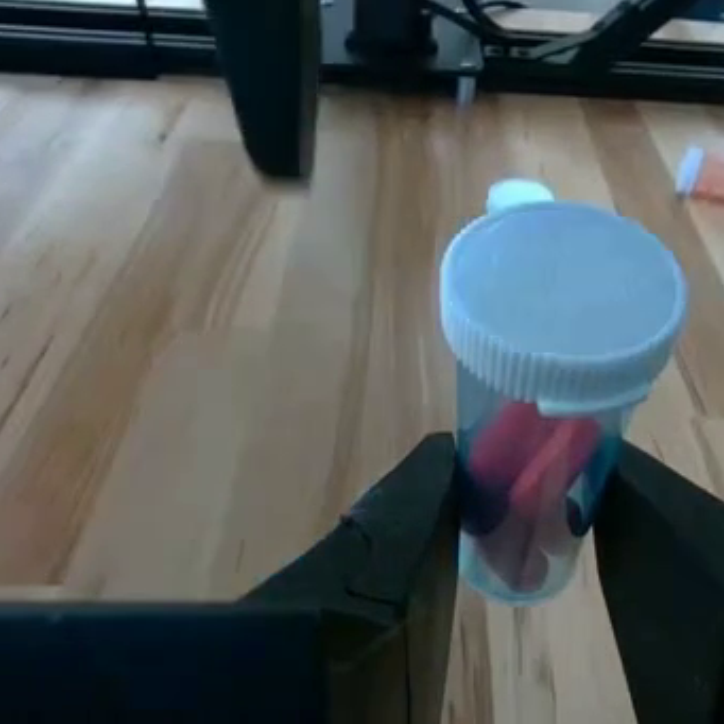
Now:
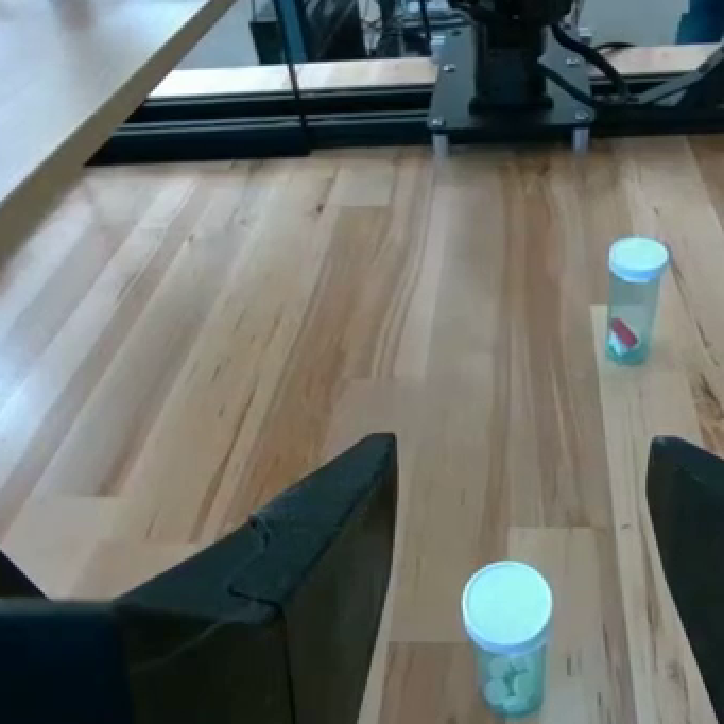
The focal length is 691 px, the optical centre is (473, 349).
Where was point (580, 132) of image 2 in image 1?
[466, 81]
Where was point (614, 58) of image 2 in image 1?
[504, 17]
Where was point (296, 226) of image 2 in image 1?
[130, 154]
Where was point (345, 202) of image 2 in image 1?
[193, 134]
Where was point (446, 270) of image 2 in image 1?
[306, 214]
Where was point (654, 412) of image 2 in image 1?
hidden
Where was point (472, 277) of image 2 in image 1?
[335, 223]
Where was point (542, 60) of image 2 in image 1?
out of view
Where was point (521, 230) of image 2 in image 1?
[394, 178]
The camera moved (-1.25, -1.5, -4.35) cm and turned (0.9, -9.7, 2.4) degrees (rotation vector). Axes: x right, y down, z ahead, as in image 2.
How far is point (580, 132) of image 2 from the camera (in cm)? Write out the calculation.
In image 1: (466, 81)
Lens distortion: small
With the camera's turn undone = (466, 81) rotated by (-0.9, 9.7, -2.4) degrees = (572, 89)
Disparity in y = 89 - 132 = -43 px
Pixels from centre = 89 - 349 = -260 px
Depth = (focal length · move down - pixels from centre · move ahead) / disparity = (691 · (-1.5) - (-260) · (-4.35)) / (-43) = (-1036.5 - 1131) / (-43) = -2167.5 / (-43) = 50.4 cm
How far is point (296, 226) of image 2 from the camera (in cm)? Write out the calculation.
In image 1: (130, 154)
Lens distortion: small
With the camera's turn undone = (130, 154) rotated by (-0.9, 9.7, -2.4) degrees = (260, 189)
Disparity in y = 189 - 226 = -37 px
Pixels from centre = 189 - 349 = -160 px
Depth = (focal length · move down - pixels from centre · move ahead) / disparity = (691 · (-1.5) - (-160) · (-4.35)) / (-37) = (-1036.5 - 696) / (-37) = -1732.5 / (-37) = 46.8 cm
